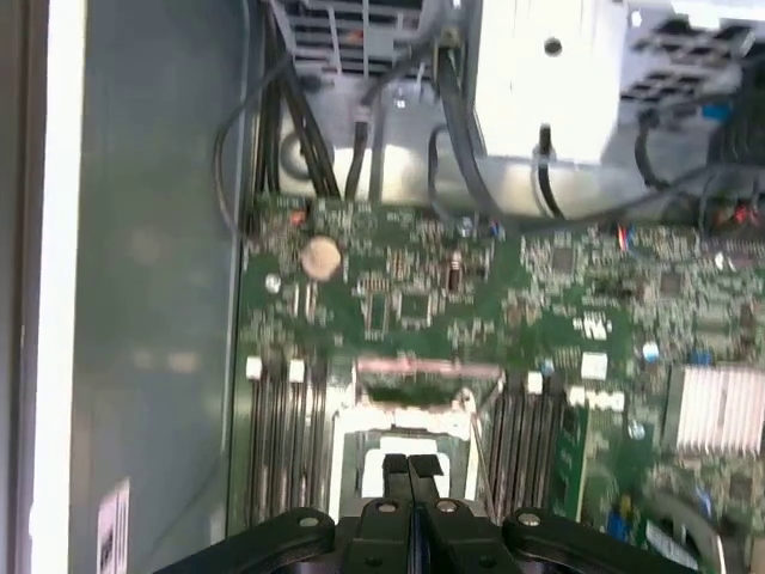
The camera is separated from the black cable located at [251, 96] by 0.212 metres.
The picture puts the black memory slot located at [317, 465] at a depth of 0.247 metres.
